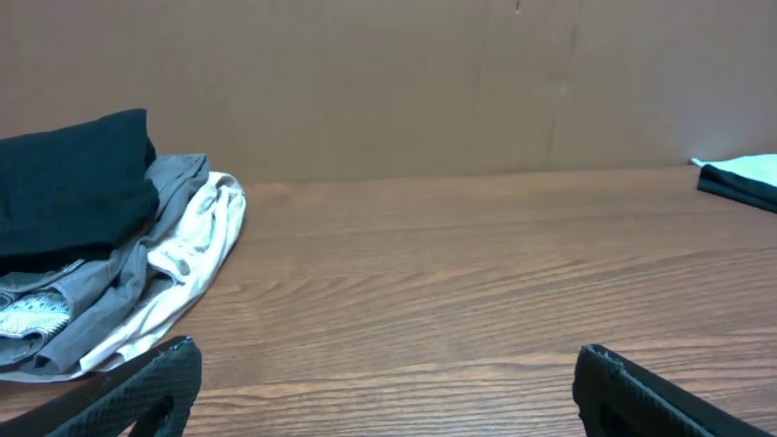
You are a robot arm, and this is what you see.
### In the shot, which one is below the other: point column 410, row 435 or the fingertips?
point column 410, row 435

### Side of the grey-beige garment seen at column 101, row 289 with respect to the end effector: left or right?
left

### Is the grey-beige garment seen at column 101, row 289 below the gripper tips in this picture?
no

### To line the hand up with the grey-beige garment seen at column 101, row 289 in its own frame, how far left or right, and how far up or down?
22.3 cm to the left, 10.9 cm down

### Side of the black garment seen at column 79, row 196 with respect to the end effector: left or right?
left

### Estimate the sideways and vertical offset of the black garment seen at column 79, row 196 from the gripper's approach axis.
25.9 cm to the left, 5.3 cm down

